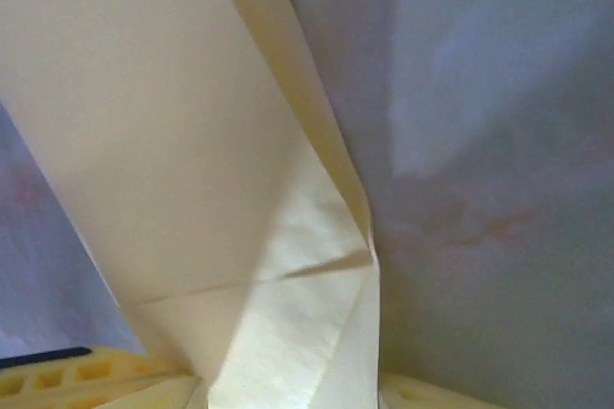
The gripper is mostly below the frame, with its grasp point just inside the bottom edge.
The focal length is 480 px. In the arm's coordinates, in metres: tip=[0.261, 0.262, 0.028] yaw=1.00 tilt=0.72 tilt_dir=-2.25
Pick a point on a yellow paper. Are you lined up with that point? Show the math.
Yellow paper: pixel (156, 82)
Where the gripper would land if lowered vertically: (328, 358)
Gap right in the picture ≈ -0.046 m
Gap up in the picture ≈ 0.057 m
Picture right, in the arm's axes = (cos(yaw), sin(yaw)) = (cos(1.00), sin(1.00)) = (0.540, 0.841)
Picture up, in the arm's axes = (-sin(yaw), cos(yaw)) = (-0.841, 0.540)
Move = gap right × picture right + gap up × picture up = -0.046 × (0.540, 0.841) + 0.057 × (-0.841, 0.540) = (-0.073, -0.008) m
New position = tip + move = (0.261, 0.262) + (-0.073, -0.008) = (0.188, 0.254) m
Length of the move = √((-0.073)² + (-0.008)²) = 0.073 m
Lined up (within 0.02 m)? 0.073 ≥ 0.02, so no
